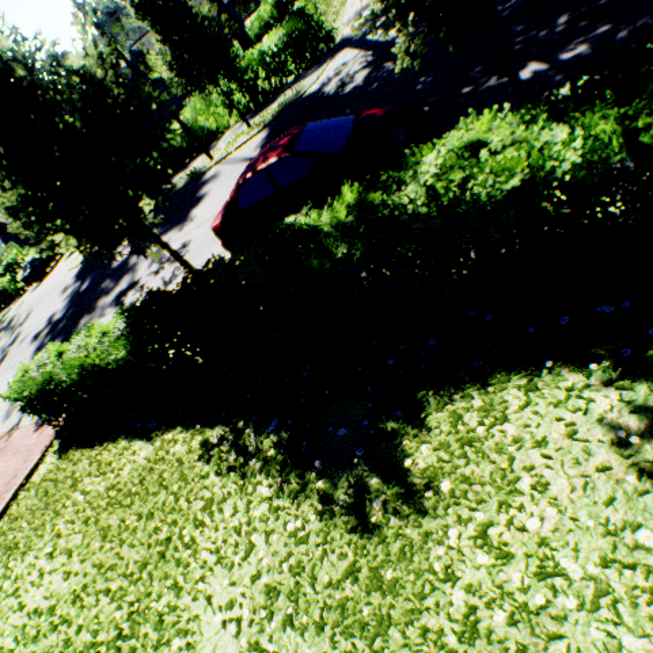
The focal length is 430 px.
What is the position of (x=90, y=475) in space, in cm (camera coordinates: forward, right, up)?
(802, -469, -296)

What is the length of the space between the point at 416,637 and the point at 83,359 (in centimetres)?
773

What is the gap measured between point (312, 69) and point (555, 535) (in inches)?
763

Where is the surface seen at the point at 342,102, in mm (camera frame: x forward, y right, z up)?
(13592, 393, 6692)

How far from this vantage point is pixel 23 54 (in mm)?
7714

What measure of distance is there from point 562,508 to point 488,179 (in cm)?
284

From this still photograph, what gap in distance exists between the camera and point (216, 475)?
580 cm

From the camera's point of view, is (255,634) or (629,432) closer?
(629,432)

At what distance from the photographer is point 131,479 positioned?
7.02 meters

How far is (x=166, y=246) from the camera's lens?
31.0ft

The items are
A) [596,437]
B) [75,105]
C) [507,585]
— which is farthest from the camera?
[75,105]

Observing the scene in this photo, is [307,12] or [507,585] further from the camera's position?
[307,12]

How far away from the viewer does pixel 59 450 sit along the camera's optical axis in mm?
10204

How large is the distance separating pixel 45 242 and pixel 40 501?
5.39 m

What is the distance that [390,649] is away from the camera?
3.17 meters

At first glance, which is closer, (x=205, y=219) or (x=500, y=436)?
(x=500, y=436)

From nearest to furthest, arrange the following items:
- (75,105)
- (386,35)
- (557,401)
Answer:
(557,401)
(386,35)
(75,105)

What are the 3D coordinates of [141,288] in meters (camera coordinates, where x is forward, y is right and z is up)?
(14.65, -6.48, 1.29)

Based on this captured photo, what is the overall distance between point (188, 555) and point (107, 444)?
4.63 meters

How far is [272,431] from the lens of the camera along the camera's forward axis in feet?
19.3

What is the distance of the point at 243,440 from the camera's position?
5.99 metres

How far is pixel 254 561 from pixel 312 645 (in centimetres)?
123

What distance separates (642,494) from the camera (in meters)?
3.12
